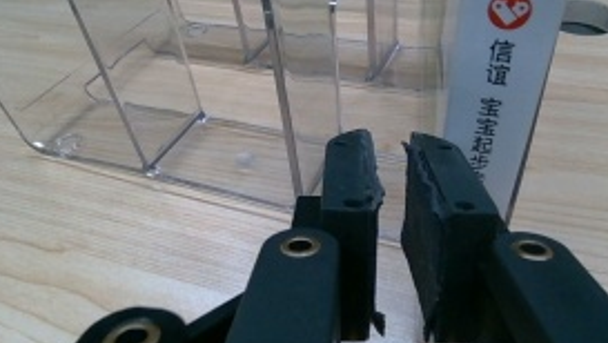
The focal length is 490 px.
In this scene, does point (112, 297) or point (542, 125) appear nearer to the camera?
point (112, 297)

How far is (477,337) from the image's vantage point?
3.25 inches

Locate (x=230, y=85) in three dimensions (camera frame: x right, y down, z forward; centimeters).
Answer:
(-4.3, -5.1, 29.3)

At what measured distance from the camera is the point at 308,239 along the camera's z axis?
0.075 m

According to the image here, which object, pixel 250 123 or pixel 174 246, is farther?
pixel 250 123

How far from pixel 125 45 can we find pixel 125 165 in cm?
6.9

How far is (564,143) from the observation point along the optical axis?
21.8 centimetres

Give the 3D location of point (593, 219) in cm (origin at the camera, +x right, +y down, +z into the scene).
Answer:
(11.8, 2.0, 18.6)

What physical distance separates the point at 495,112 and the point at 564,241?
97mm

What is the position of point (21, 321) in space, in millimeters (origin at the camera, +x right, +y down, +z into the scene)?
(-106, 57, 195)

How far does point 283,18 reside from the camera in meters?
0.152

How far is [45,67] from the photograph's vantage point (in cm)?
26.0

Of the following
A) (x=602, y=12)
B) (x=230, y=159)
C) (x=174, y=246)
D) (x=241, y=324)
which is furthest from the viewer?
(x=602, y=12)

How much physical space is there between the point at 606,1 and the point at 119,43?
306 mm

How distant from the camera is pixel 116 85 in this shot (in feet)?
0.668

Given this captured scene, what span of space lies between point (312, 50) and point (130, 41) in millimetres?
80

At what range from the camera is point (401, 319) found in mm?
170

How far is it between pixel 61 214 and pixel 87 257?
3.4 cm

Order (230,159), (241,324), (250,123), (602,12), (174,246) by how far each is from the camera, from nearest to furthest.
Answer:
(241,324), (174,246), (230,159), (250,123), (602,12)

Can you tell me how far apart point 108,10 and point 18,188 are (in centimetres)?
11.1

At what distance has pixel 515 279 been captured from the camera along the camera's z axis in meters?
0.065

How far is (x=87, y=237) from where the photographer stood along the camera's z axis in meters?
0.220

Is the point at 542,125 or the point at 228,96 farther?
the point at 228,96
